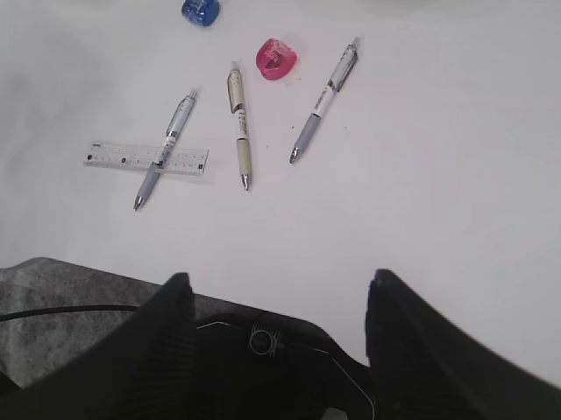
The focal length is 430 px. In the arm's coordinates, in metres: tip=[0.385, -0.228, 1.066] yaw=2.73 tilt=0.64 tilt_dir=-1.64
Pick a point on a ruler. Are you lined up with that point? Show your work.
Ruler: pixel (103, 155)
Where the gripper would land, going straight down: (349, 272)
Error right in the image ≈ -0.276 m
Error up in the image ≈ 0.135 m
Image right, in the arm's axes = (cos(yaw), sin(yaw)) = (cos(2.73), sin(2.73)) = (-0.916, 0.400)
Image up, in the arm's axes = (-sin(yaw), cos(yaw)) = (-0.400, -0.916)
Move = error right * image right + error up * image up = -0.276 * (-0.916, 0.400) + 0.135 * (-0.400, -0.916) = (0.199, -0.234) m
Goal = tip + move = (0.385, -0.228) + (0.199, -0.234) = (0.584, -0.462) m
Length of the move = sqrt(0.199^2 + (-0.234)^2) = 0.307 m
Lined up (within 0.02 m)? 0.307 >= 0.02, so no
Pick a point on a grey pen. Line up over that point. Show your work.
Grey pen: pixel (337, 79)
Where the gripper would land, going straight down: (349, 272)
Error right in the image ≈ -0.005 m
Error up in the image ≈ 0.194 m
Image right, in the arm's axes = (cos(yaw), sin(yaw)) = (cos(2.73), sin(2.73)) = (-0.916, 0.400)
Image up, in the arm's axes = (-sin(yaw), cos(yaw)) = (-0.400, -0.916)
Move = error right * image right + error up * image up = -0.005 * (-0.916, 0.400) + 0.194 * (-0.400, -0.916) = (-0.073, -0.180) m
Goal = tip + move = (0.385, -0.228) + (-0.073, -0.180) = (0.312, -0.408) m
Length of the move = sqrt((-0.073)^2 + (-0.180)^2) = 0.194 m
Lined up before moving (within 0.02 m)? 0.194 >= 0.02, so no
